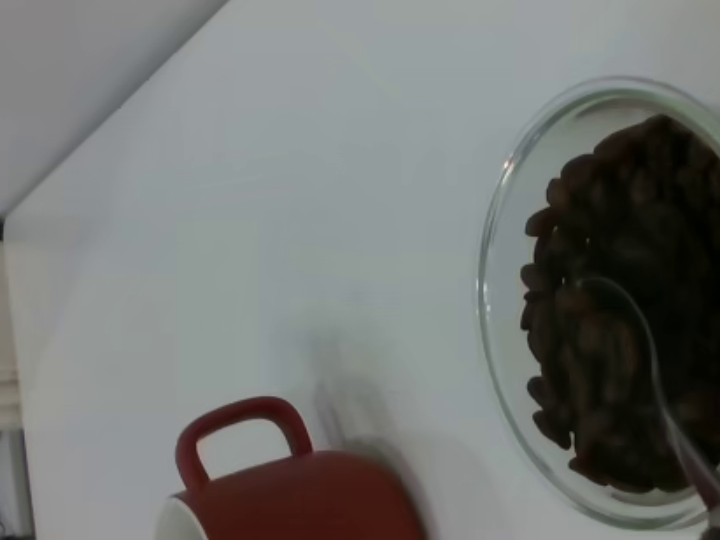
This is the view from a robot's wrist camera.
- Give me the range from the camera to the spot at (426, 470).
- approximately 41.1 cm
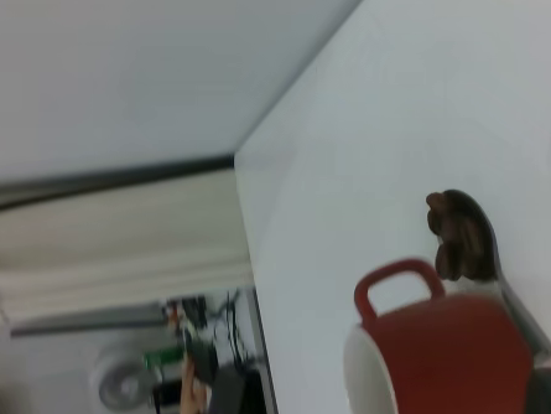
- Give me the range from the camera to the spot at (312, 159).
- approximately 72.9 cm
